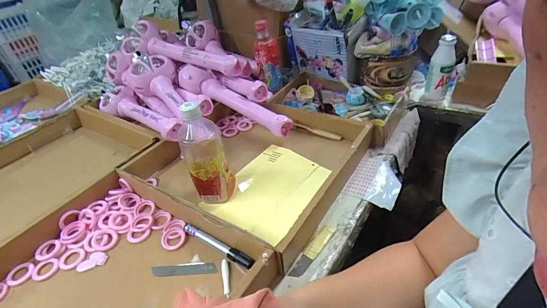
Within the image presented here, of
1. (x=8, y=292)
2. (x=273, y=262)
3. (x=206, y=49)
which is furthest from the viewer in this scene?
(x=206, y=49)

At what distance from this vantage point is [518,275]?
20.1 cm

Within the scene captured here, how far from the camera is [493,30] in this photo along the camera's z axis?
76.8 cm

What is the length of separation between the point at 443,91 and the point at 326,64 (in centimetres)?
29.4

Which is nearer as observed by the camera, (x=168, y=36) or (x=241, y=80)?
(x=241, y=80)

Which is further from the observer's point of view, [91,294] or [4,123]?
[4,123]

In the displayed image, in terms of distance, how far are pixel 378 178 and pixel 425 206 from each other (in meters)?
0.521

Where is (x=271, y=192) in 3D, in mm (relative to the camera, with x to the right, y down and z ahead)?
(-4, 71, 550)

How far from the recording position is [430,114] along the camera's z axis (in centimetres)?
72.6

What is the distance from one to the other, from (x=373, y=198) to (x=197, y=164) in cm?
30.6

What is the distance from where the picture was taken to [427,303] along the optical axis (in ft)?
0.914

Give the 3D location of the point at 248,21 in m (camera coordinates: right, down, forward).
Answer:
(-0.069, -0.365, 0.826)

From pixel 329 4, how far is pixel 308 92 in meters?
0.231

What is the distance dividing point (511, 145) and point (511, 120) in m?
0.020

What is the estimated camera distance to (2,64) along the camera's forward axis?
1743 mm

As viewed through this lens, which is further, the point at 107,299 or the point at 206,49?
the point at 206,49

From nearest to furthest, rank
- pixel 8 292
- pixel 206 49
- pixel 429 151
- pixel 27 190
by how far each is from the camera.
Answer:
pixel 8 292, pixel 27 190, pixel 206 49, pixel 429 151

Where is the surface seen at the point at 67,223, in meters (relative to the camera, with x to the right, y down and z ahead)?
(-0.355, 0.119, 0.514)

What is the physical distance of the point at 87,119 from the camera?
77.0 centimetres

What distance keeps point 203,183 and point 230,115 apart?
284 mm

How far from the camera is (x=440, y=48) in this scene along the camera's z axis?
0.688 metres

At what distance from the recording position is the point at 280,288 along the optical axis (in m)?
0.412

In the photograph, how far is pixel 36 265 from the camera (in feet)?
1.544
